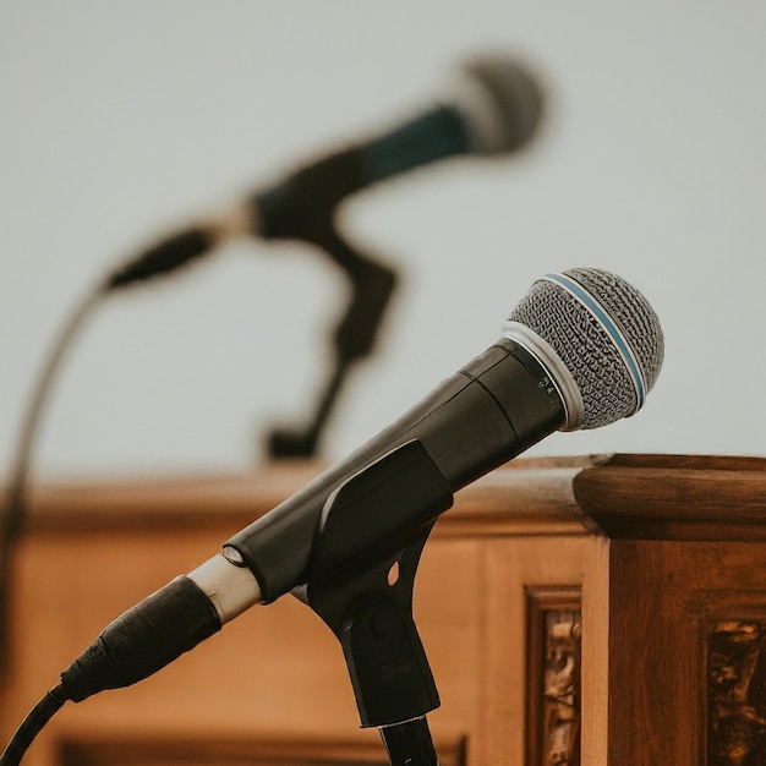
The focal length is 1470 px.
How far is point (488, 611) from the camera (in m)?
0.707
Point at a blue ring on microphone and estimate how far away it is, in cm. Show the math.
Location: (607, 328)
Endpoints: (565, 274), (645, 398)
Span in pixels = √((645 - 565)² + (398 - 274)²) = 148 px
True span ≈ 5.1 cm
Depth = focal length × true span / span in pixels = 1470 × 5.1 / 148 = 50.7 cm
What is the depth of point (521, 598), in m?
0.669
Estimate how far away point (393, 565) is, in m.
0.516
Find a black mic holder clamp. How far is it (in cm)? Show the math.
Location: (381, 592)
Endpoints: (378, 460), (393, 764)
Span in pixels = √((393 - 378)² + (764 - 460)²) = 304 px
True span ≈ 10.3 cm
Depth = focal length × true span / span in pixels = 1470 × 10.3 / 304 = 49.8 cm
